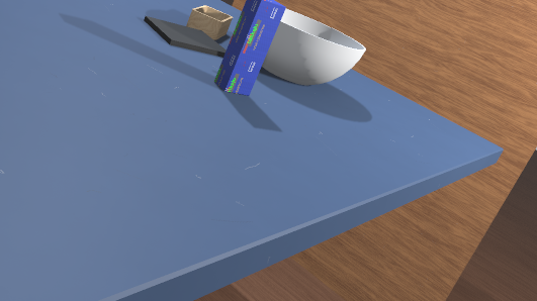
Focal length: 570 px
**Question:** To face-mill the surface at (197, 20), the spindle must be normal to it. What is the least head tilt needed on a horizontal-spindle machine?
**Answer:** 0 degrees

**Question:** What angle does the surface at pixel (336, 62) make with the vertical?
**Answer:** 18 degrees

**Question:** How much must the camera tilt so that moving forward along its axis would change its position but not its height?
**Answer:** 20 degrees

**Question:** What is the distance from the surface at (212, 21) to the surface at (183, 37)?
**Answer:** 4.2 inches

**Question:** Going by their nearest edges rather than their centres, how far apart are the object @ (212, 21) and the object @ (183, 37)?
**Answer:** 0.2 inches

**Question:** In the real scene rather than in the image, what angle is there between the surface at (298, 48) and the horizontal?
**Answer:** 72 degrees

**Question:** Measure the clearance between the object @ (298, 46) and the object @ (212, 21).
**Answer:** 1.5 inches

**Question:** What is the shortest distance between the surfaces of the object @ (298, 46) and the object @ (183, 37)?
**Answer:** 1.3 inches

